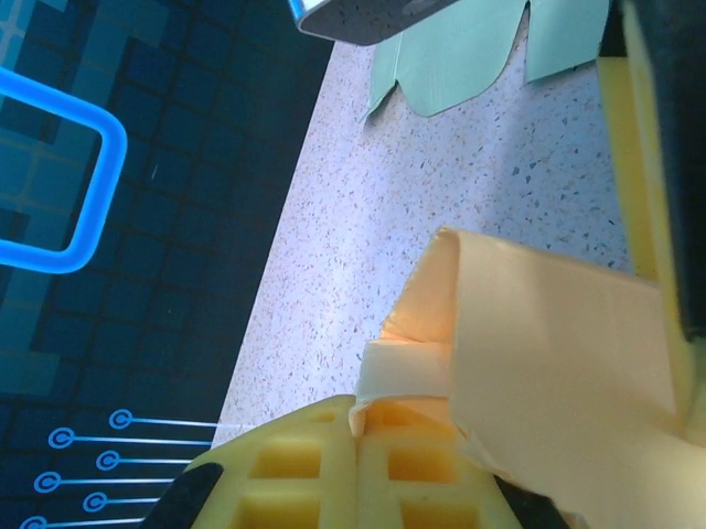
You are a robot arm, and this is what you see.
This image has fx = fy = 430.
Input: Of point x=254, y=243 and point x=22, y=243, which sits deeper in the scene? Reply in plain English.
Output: Point x=254, y=243 is farther.
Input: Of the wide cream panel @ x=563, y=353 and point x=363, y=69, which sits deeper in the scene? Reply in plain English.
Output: Point x=363, y=69 is farther.
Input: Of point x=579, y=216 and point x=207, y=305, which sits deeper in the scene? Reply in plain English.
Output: Point x=207, y=305 is farther.
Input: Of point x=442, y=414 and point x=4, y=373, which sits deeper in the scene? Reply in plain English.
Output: Point x=4, y=373 is farther.
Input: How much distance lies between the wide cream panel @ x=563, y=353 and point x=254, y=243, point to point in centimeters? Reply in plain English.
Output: roughly 35.9 centimeters
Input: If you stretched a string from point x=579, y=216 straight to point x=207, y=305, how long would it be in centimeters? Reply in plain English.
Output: Approximately 31.6 centimeters.
